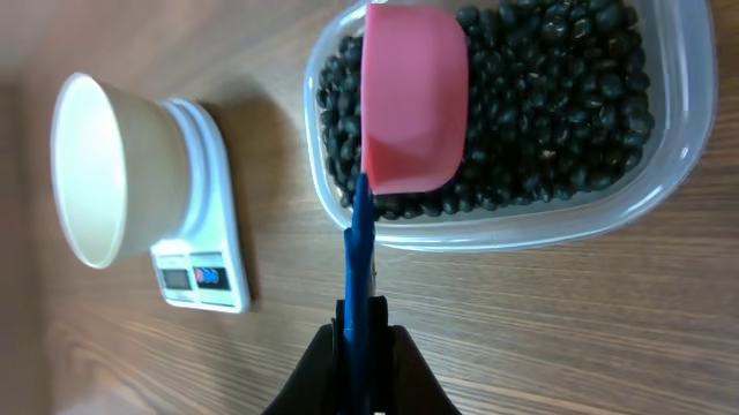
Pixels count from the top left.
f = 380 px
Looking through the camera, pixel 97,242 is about 0.36 meters away.
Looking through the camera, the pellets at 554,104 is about 0.17 meters away.
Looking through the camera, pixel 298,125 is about 0.31 meters away.
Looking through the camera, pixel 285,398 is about 0.06 meters away.
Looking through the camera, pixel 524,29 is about 0.16 meters away.
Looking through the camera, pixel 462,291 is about 0.23 meters away.
